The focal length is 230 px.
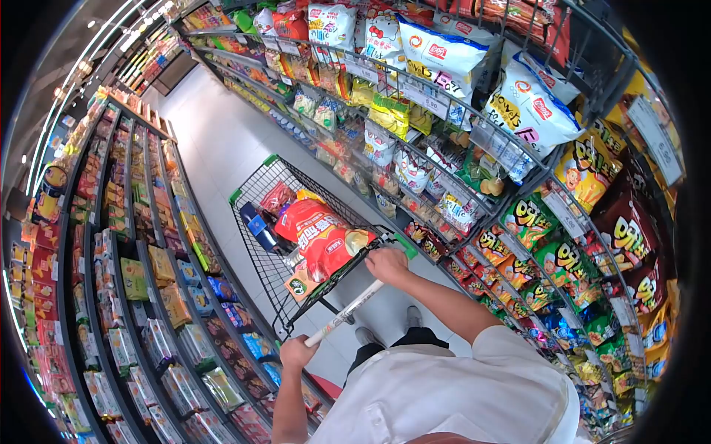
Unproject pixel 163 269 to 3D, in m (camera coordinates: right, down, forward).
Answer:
(-1.125, 0.221, 1.085)

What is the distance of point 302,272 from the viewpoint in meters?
0.948

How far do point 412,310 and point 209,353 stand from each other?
1225 millimetres

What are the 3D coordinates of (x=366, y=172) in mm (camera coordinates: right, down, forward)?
(132, -370, 1325)

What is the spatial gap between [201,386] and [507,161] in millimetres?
1339

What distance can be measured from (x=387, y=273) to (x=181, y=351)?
104.7 cm

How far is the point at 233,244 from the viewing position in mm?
1897

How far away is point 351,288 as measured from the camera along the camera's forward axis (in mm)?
1393

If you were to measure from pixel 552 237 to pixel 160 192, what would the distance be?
8.727 ft

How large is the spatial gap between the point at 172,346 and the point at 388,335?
1.270 metres

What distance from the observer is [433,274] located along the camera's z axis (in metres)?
1.372

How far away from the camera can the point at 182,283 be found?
3.879 ft

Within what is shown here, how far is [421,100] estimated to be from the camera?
36.2cm

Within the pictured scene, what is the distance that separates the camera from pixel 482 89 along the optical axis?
37.8 centimetres

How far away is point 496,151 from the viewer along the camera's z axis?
1.043 ft

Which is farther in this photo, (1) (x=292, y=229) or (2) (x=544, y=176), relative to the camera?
(1) (x=292, y=229)

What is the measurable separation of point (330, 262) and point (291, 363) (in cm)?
39.4

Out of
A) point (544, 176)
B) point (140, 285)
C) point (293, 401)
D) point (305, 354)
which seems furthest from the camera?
point (140, 285)

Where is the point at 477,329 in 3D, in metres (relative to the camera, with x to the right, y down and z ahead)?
(0.262, 0.187, 0.362)

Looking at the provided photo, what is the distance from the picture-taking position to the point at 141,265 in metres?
0.940

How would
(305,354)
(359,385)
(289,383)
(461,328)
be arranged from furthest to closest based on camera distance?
(305,354), (289,383), (461,328), (359,385)

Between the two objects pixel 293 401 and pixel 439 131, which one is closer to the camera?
pixel 293 401

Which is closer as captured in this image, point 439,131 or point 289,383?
point 289,383
